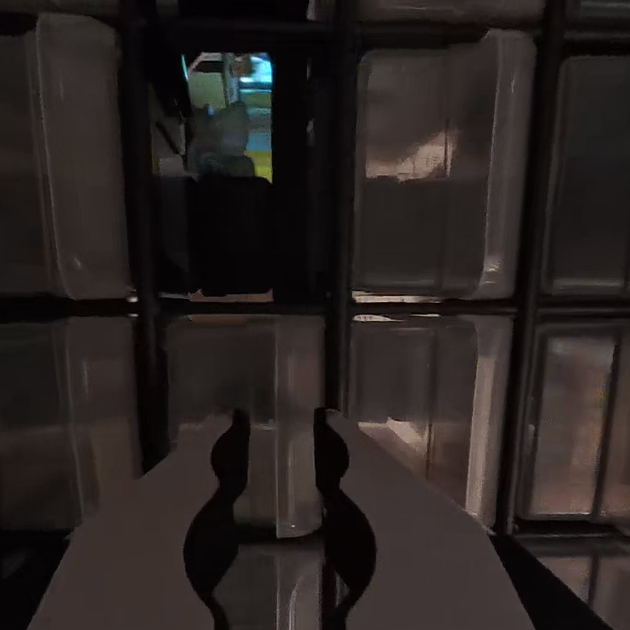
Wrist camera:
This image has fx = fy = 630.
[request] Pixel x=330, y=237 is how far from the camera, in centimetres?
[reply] ~15.7 cm
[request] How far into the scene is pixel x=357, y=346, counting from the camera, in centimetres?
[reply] ~15.9 cm
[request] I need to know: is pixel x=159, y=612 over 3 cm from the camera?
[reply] Yes
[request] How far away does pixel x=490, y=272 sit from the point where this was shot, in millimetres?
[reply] ~158 mm
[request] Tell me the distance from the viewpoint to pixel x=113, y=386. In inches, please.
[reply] ~5.8 in
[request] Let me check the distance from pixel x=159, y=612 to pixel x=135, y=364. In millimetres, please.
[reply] ~83 mm
